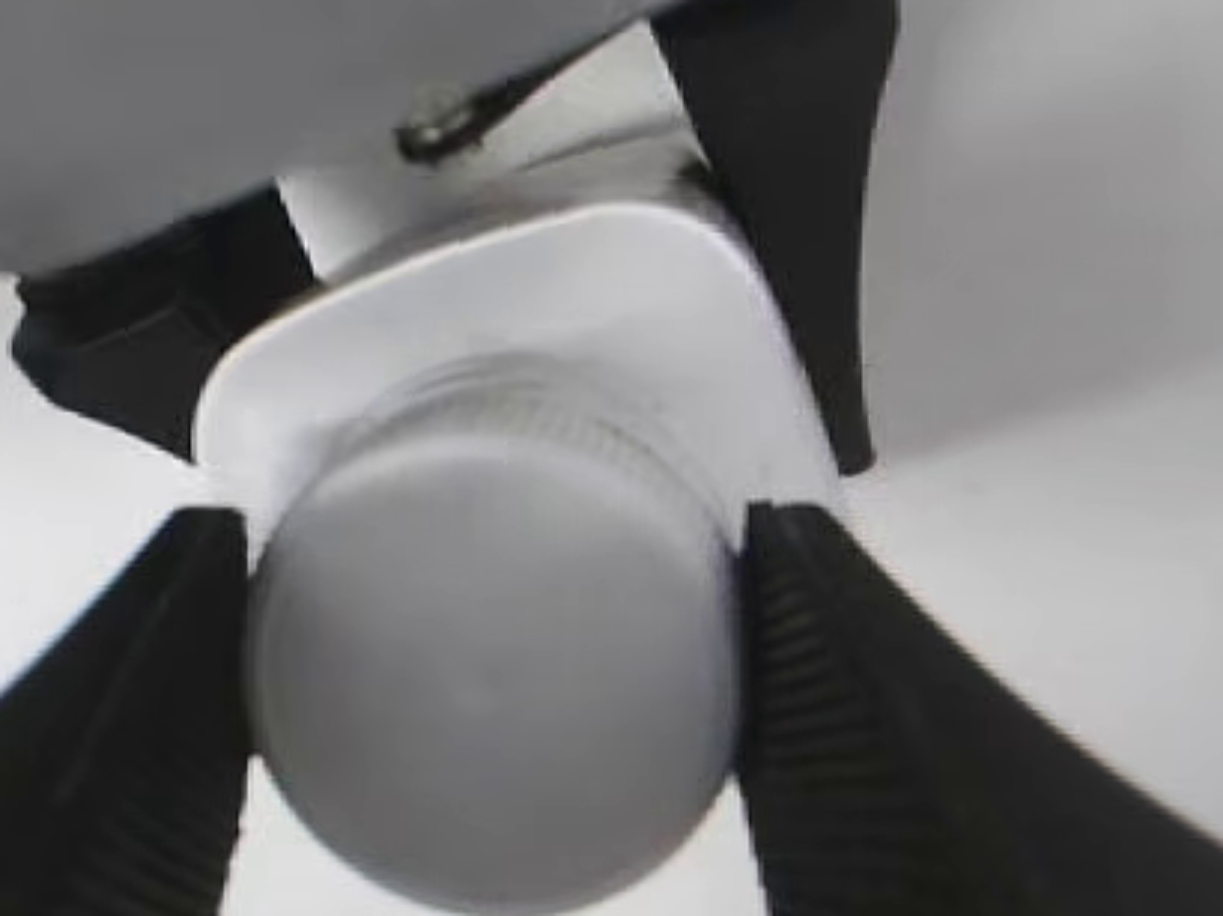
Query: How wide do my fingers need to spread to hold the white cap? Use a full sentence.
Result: In reality, the white cap is 1.3in wide.
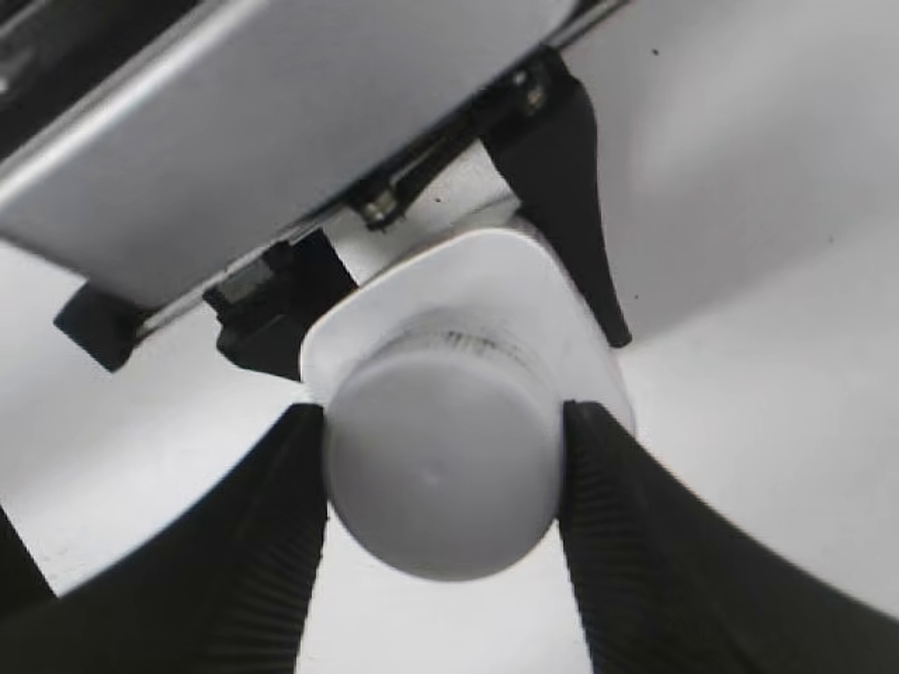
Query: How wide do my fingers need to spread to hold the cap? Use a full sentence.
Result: In reality, the cap is 1.3in wide.
